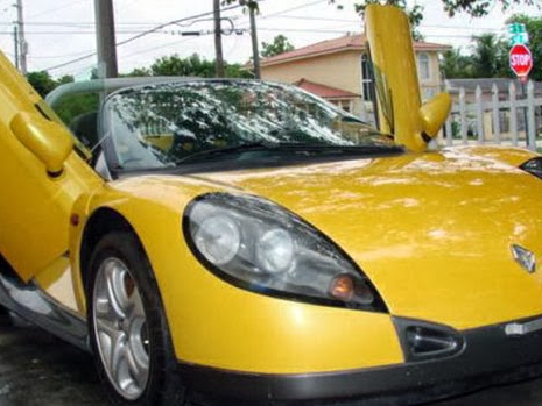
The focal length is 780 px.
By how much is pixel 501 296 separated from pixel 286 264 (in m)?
0.71

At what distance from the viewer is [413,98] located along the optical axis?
14.7 feet

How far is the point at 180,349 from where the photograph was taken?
2559 millimetres

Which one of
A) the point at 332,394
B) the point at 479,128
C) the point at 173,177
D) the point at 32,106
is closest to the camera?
the point at 332,394

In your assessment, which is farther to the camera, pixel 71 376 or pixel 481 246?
pixel 71 376

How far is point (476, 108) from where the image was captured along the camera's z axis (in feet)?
19.3

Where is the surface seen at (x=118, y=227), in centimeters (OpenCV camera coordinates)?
(-59, 9, 298)

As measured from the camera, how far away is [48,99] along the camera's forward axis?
14.8ft

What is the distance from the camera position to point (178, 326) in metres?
2.55

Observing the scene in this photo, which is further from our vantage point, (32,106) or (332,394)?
(32,106)

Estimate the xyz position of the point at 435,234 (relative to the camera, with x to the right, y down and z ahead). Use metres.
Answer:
(0.56, 0.11, 2.65)

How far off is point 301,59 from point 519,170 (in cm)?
4970

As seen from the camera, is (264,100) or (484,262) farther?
(264,100)

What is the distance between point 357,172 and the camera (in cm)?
320

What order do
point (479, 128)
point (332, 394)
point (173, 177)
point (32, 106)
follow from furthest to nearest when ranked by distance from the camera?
point (479, 128) > point (32, 106) > point (173, 177) > point (332, 394)

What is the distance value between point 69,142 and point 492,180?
1.75 metres

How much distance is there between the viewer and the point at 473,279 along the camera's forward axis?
2.52 meters

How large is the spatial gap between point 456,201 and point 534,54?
69.9 metres

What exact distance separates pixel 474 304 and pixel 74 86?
284cm

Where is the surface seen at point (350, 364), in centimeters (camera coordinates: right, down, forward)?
(24, 48, 233)

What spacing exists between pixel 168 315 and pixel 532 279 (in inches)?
47.8

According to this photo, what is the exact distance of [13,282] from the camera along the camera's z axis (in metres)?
4.16

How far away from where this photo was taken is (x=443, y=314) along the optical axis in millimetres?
2407
